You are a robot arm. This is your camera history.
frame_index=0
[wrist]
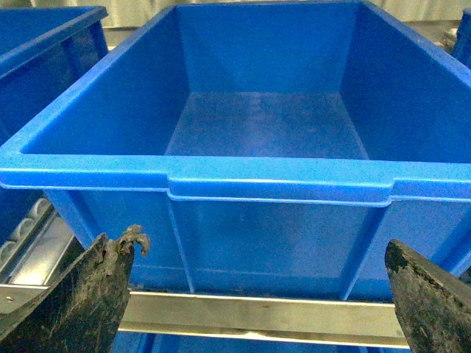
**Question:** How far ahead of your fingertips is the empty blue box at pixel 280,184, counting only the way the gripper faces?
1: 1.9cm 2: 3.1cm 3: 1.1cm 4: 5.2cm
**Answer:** 4

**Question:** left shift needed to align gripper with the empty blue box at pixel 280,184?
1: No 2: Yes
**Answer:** 1

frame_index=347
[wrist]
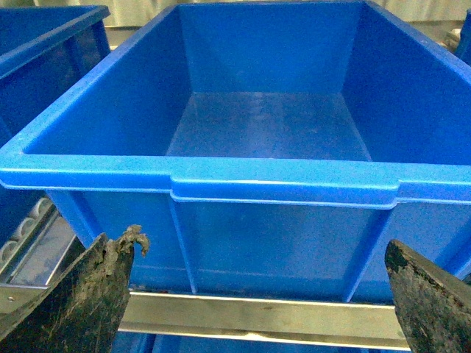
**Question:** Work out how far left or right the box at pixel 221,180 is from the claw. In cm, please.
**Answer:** 1.5cm left

